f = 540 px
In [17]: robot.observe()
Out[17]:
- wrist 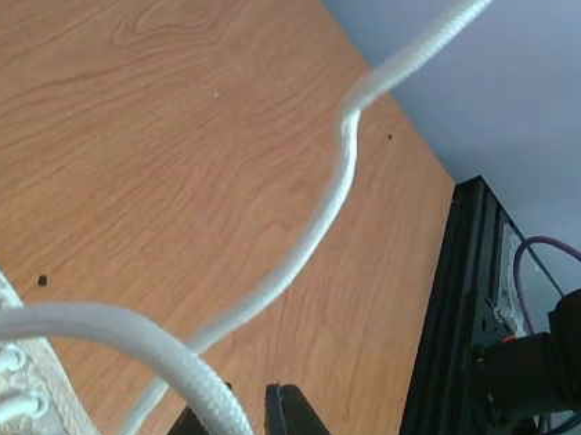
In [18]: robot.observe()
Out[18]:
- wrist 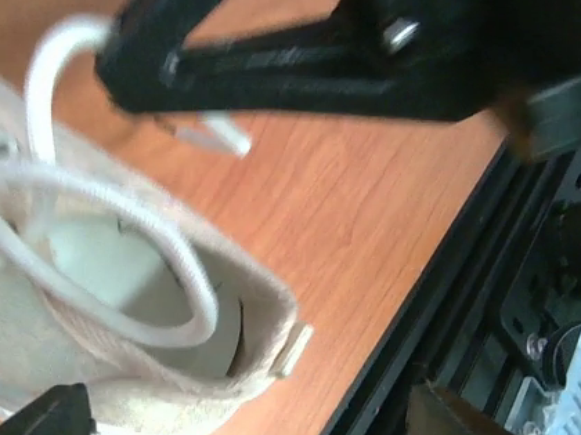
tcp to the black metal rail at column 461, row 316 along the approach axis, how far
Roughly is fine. 189 mm
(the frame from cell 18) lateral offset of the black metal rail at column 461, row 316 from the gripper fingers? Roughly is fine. right: 122 mm
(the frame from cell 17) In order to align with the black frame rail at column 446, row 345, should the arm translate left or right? right
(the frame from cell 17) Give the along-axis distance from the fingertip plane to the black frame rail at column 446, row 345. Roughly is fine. 298 mm
